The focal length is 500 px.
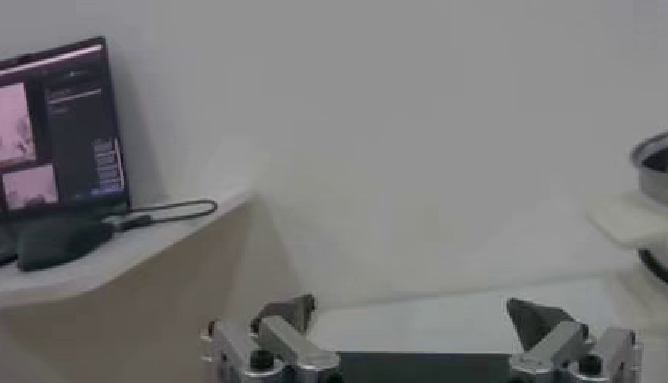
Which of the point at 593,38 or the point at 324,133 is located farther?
the point at 324,133

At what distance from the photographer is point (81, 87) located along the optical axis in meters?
0.786

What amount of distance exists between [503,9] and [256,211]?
453 millimetres

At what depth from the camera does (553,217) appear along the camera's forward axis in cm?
64.6

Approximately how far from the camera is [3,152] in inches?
33.23

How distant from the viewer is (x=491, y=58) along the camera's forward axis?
0.632m

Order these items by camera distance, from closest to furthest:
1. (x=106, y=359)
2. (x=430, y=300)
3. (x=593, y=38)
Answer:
(x=593, y=38), (x=430, y=300), (x=106, y=359)

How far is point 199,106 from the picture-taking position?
0.769 m

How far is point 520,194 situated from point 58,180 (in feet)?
2.277

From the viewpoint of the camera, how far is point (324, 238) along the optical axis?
2.466 ft

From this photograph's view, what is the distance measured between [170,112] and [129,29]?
136 millimetres

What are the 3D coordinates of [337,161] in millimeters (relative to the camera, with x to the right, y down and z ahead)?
(6, -43, 722)

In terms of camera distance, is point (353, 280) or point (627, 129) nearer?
point (627, 129)

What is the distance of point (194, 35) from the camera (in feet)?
2.461

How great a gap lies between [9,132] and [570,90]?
840mm

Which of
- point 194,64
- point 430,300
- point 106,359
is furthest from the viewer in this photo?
point 106,359

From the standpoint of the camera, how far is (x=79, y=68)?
78.3 cm

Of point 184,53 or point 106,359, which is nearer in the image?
point 184,53

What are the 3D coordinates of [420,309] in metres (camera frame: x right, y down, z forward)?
(0.120, 0.163, 0.682)

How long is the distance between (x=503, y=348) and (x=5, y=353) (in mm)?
907

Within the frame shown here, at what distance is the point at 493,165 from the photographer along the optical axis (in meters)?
0.658

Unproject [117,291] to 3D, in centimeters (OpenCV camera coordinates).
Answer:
(-35.7, 16.6, 87.7)

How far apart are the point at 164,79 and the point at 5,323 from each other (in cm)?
55.7
